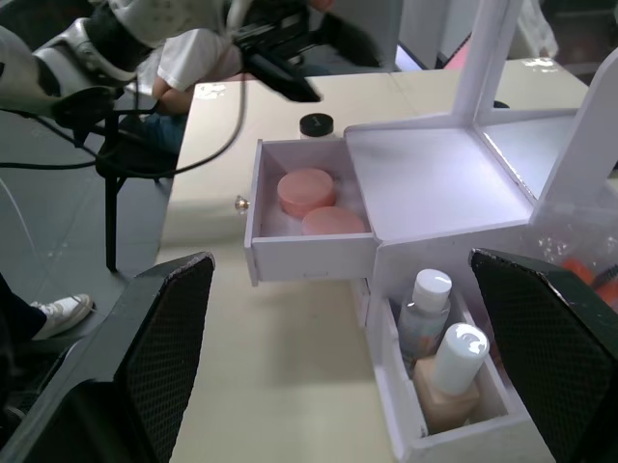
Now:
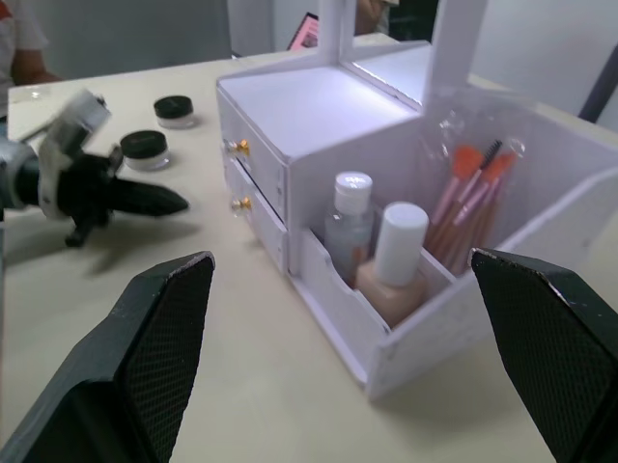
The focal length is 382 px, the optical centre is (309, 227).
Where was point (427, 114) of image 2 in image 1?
[536, 224]
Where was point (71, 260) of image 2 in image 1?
hidden
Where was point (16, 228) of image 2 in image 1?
[172, 221]
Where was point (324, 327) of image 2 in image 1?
[381, 392]
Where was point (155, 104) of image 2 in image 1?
[301, 120]
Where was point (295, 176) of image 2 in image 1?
[383, 257]
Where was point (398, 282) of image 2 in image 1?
[448, 391]
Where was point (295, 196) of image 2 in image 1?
[381, 273]
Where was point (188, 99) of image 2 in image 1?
[331, 119]
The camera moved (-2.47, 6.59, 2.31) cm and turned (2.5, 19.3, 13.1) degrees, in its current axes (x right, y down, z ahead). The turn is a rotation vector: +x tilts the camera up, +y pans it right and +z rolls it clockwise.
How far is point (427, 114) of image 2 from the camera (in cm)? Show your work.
In image 1: (536, 224)
Lens distortion: small
With the camera's turn undone = (536, 224) rotated by (-2.5, -19.3, -13.1) degrees = (383, 209)
Shift in y = 209 − 114 = 95 px
Pixels from centre = 209 − 227 = -18 px
Depth = (focal length × move down − pixels from centre × move ahead) / shift = (382 × 6.59 − (-18) × 2.31) / 95 = (2517.38 − (-41.58)) / 95 = 2558.96 / 95 = 26.9 cm
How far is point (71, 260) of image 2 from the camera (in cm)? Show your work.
In image 1: hidden, so can't triangulate
Estimated depth ≈ 32.7 cm
